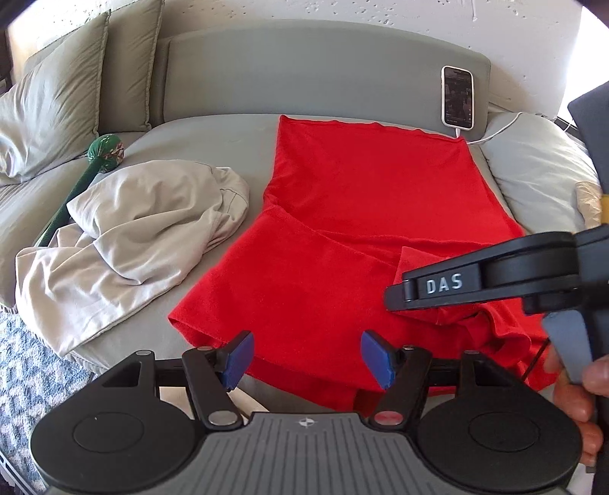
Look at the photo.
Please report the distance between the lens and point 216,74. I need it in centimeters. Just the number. 58.6
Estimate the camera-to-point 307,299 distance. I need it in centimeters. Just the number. 22.2
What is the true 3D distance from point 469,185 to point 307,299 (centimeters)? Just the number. 36.8
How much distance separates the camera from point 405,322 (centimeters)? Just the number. 21.2
